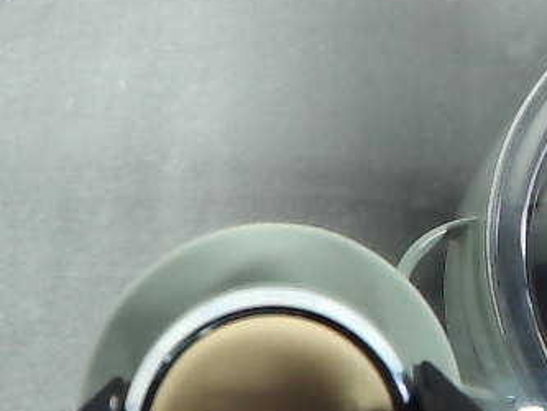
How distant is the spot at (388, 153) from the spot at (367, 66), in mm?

60 millimetres

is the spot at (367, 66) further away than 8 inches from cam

yes

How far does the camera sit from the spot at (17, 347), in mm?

Somewhere near 448 millimetres.

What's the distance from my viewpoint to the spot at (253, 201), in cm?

45.5 centimetres.

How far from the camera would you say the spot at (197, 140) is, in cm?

47.3 centimetres or so.

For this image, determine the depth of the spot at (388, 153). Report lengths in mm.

Estimated at 451 millimetres.

